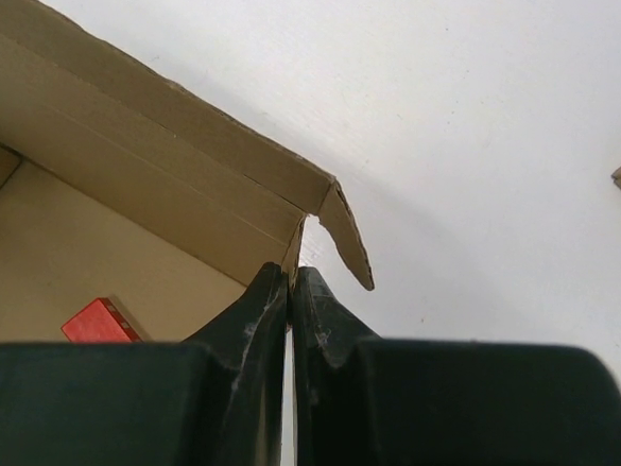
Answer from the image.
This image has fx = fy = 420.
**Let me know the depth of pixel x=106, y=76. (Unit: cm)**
12 centimeters

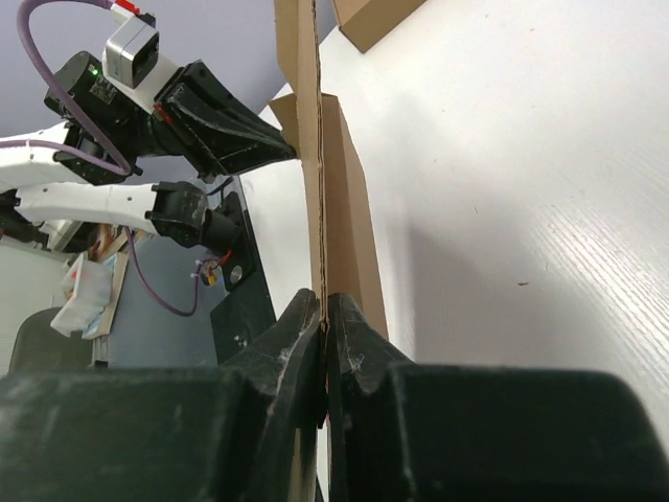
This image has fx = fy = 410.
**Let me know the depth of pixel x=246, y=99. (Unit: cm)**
86 centimeters

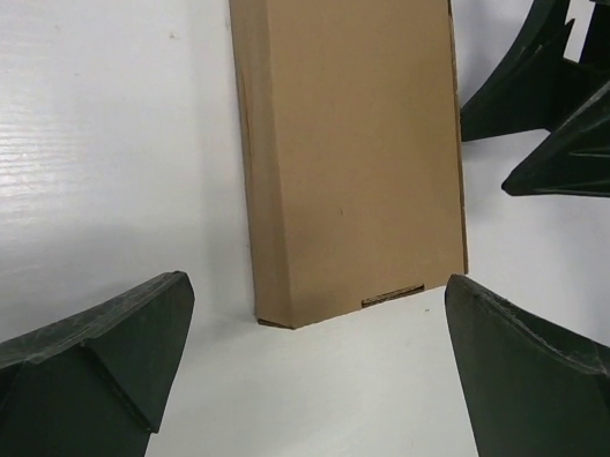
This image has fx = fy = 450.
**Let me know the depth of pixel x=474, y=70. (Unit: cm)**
34 centimeters

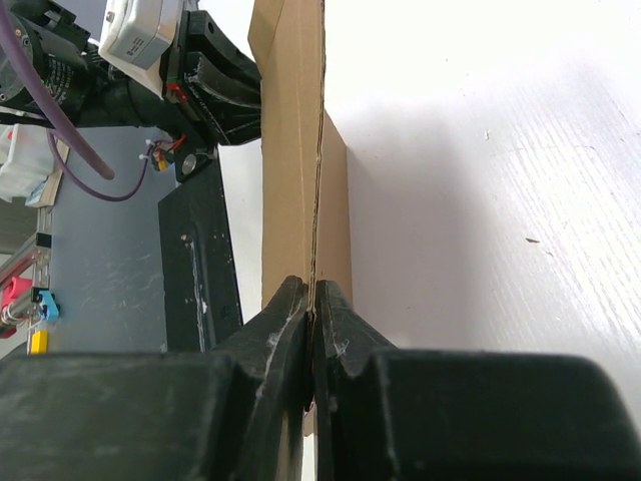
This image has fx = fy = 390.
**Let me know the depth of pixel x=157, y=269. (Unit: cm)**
55 centimeters

